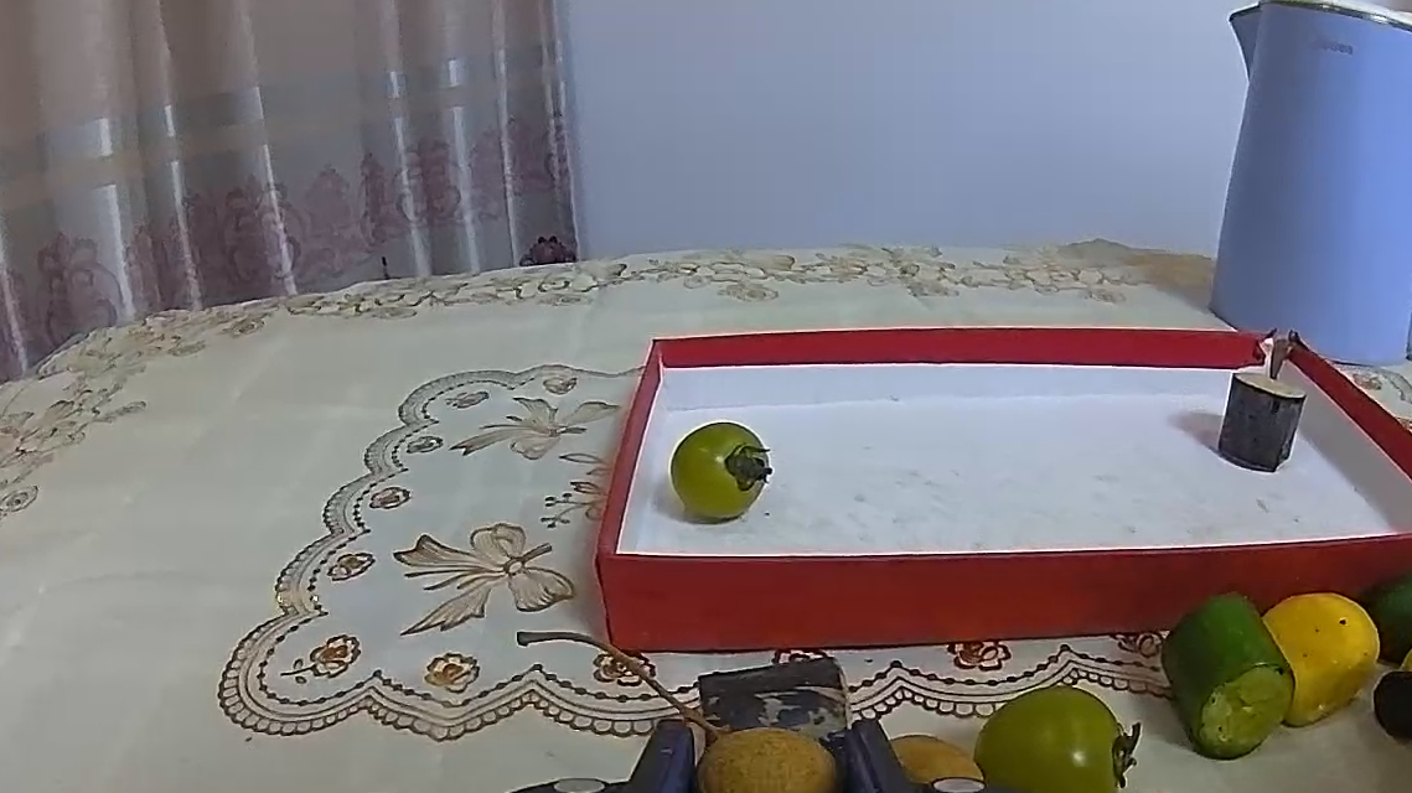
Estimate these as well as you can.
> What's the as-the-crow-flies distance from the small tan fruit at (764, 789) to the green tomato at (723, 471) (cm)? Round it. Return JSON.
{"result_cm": 20}
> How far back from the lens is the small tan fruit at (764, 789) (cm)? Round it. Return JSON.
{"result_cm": 13}
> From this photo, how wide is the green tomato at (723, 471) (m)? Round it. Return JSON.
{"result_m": 0.03}
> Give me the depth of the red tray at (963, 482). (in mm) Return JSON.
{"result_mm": 355}
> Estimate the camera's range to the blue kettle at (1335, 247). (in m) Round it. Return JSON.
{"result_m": 0.48}
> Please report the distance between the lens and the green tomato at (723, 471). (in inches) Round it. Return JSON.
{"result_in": 12}
